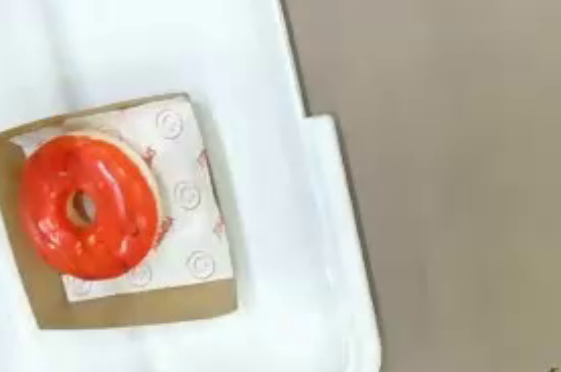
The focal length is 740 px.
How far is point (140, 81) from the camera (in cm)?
42.9
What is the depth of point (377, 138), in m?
0.413
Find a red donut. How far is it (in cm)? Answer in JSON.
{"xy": [90, 203], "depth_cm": 43.8}
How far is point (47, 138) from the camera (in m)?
0.437
